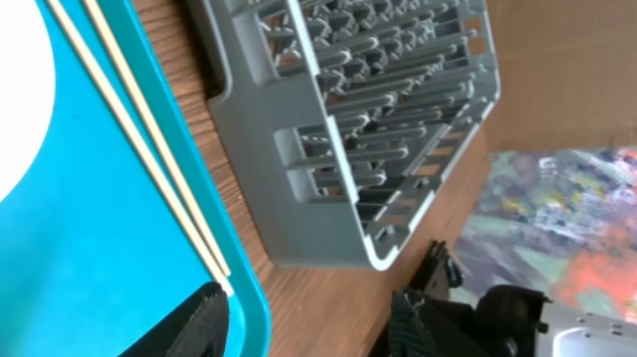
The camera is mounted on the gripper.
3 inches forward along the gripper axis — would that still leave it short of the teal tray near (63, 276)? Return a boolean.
true
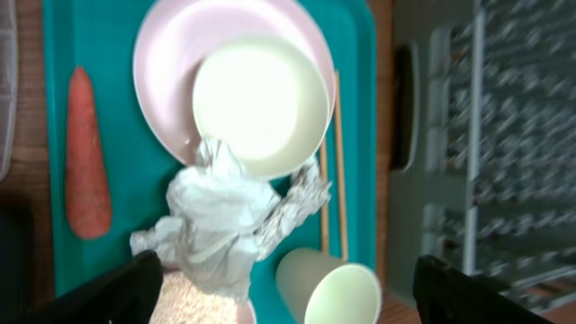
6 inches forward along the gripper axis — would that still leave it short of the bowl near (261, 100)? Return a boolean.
true
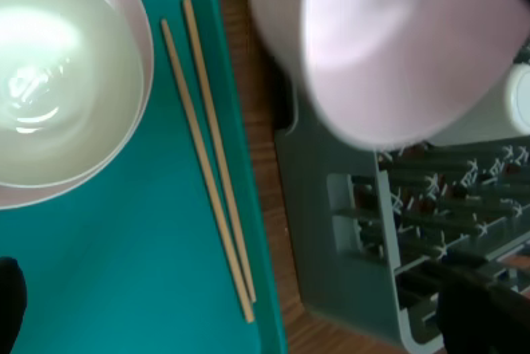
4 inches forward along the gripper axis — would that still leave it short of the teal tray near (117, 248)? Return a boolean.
true
